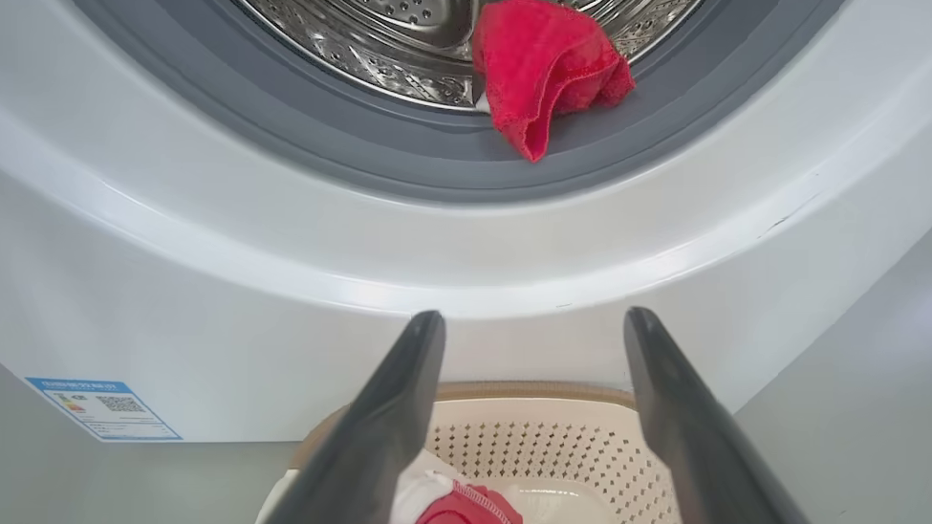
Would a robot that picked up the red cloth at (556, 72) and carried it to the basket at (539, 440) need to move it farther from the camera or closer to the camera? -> farther
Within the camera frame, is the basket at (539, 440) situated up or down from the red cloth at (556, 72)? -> down
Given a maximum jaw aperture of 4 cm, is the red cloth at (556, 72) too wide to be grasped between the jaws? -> yes
